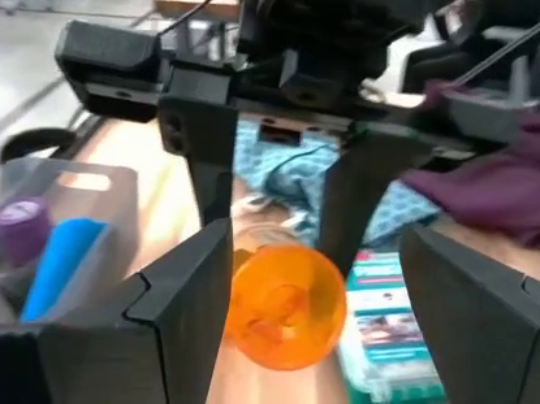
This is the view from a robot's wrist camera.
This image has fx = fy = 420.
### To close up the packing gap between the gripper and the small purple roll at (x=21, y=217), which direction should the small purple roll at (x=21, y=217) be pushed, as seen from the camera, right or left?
Right

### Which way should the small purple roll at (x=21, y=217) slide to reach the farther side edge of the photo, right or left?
Right

